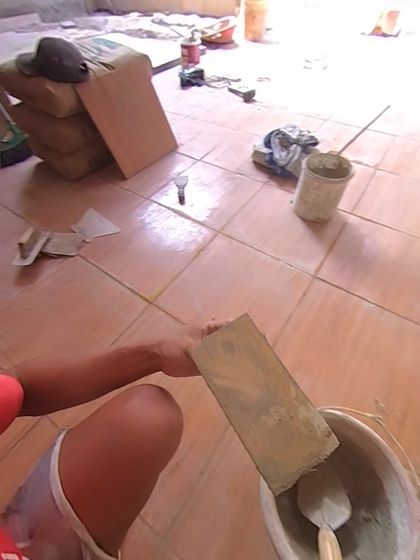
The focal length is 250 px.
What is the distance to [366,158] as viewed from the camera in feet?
4.087

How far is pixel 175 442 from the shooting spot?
0.312m

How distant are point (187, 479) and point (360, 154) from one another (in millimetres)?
1507

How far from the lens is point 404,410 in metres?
0.617

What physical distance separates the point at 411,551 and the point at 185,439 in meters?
0.421

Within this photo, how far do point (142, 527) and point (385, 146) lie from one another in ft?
5.713

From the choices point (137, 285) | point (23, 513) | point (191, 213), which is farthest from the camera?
point (191, 213)

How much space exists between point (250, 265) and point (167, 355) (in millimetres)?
606

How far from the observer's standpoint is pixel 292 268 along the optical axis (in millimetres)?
874

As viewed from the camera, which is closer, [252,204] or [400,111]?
[252,204]

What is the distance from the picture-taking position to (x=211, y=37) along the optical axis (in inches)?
79.47

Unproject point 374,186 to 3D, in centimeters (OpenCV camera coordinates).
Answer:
(72.5, -41.5, 111.9)

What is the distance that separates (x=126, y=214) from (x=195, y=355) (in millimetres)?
910

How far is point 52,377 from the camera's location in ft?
1.187

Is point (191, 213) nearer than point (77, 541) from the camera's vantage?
No

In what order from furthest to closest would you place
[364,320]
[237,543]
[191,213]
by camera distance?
1. [191,213]
2. [364,320]
3. [237,543]

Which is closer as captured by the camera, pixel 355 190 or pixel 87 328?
pixel 87 328

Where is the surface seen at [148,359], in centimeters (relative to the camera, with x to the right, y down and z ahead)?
(-8.6, 11.2, 35.5)

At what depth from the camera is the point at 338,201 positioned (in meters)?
0.990

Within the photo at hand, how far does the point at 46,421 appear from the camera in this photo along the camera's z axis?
0.626 m

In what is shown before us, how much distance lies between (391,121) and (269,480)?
5.972 ft

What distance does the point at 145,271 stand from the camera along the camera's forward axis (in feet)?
2.950

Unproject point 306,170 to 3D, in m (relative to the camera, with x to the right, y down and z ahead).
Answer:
(0.351, -0.400, 0.927)
